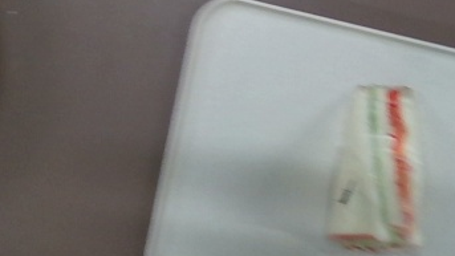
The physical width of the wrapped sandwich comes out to 0.07 meters.
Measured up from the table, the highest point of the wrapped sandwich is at 0.03 meters.
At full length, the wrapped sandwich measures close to 0.15 meters.
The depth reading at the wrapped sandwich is 0.44 meters.
